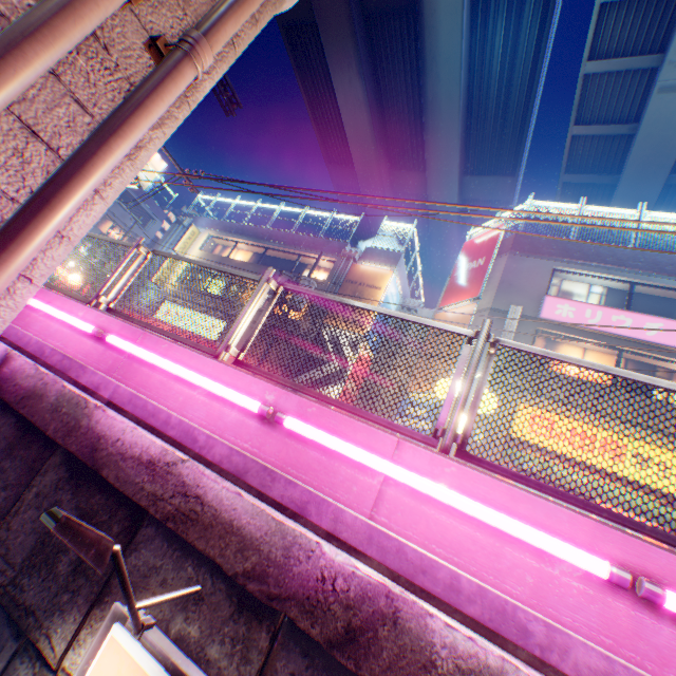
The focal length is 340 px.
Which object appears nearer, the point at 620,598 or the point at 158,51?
the point at 620,598

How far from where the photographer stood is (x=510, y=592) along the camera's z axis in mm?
1961

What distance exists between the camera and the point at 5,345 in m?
3.49

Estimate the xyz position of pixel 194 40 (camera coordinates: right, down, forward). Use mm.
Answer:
(-1063, -2208, 2510)

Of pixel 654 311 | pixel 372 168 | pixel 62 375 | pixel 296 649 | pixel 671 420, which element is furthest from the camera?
pixel 372 168

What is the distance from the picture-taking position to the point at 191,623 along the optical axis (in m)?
2.01

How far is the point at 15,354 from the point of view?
11.0 feet

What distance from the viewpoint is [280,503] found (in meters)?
2.09

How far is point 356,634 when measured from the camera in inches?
64.9

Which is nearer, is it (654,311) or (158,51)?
(158,51)

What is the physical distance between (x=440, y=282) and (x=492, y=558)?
135 ft

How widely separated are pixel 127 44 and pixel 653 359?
16.1 metres

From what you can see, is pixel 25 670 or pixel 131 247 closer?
pixel 25 670

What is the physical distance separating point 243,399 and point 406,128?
30.7 m

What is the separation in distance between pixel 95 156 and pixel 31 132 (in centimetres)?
41

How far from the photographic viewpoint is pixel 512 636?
60.2 inches

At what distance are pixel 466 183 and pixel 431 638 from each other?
3269cm

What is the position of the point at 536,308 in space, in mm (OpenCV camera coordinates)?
(7919, -1161, 13516)

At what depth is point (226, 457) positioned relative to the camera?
2.30 meters

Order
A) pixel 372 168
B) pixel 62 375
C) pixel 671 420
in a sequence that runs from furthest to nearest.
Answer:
pixel 372 168
pixel 671 420
pixel 62 375

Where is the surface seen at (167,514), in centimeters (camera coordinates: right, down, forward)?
(-110, 114, 218)

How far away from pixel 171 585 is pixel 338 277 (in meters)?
19.1

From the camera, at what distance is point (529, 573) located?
1976 mm
